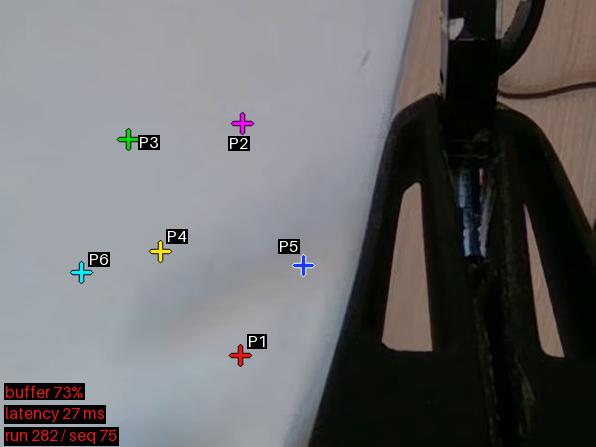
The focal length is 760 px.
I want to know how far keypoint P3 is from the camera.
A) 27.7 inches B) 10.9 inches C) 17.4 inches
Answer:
C)
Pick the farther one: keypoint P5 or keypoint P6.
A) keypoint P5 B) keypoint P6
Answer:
A)
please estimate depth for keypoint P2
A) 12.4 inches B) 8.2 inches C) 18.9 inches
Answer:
C)
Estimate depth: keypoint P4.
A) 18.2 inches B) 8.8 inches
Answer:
A)
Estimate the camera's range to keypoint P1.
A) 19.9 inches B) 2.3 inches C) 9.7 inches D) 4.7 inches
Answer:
A)
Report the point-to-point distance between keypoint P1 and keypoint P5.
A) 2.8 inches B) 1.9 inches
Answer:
A)
